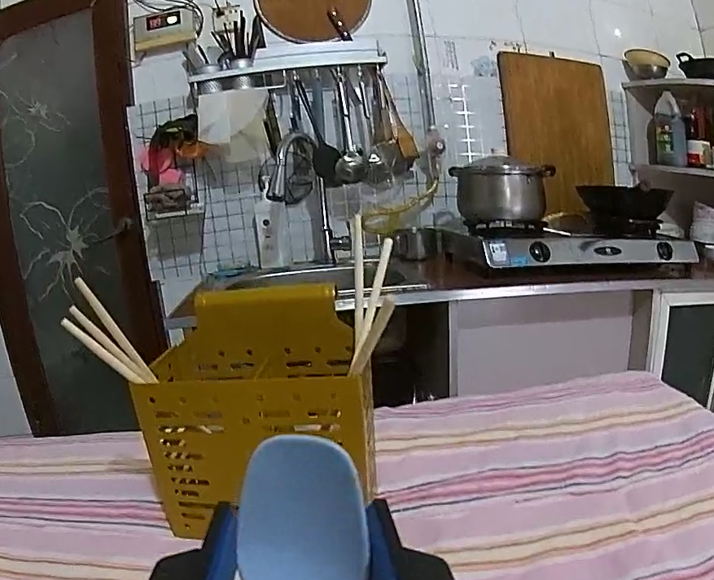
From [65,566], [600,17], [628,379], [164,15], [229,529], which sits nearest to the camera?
[229,529]

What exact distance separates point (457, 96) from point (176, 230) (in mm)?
1019

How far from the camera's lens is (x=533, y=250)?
1166mm

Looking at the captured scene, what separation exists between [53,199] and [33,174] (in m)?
0.13

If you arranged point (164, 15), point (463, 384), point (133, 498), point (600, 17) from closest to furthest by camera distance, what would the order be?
1. point (133, 498)
2. point (463, 384)
3. point (164, 15)
4. point (600, 17)

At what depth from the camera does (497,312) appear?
1.14 meters

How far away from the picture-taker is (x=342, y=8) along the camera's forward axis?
1.46 metres

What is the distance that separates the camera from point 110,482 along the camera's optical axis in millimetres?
387

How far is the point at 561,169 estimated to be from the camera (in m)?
1.63

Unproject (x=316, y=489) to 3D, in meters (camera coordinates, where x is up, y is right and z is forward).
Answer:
(-0.045, -0.009, 0.107)

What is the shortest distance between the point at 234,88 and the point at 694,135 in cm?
160.0

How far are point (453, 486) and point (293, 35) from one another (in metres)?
1.49

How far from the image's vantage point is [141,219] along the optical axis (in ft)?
5.00

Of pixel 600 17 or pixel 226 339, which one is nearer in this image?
pixel 226 339

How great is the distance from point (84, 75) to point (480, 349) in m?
1.50

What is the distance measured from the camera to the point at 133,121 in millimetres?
1455

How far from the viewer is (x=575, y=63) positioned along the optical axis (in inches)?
62.35

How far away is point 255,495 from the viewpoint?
107 mm

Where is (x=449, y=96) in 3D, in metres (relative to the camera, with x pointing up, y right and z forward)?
(0.646, 0.314, 1.561)

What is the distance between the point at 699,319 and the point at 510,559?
128.5 cm

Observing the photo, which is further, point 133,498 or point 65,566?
point 133,498

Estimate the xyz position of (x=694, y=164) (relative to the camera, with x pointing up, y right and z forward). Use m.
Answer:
(0.512, 1.230, 1.491)

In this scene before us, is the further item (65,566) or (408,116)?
(408,116)
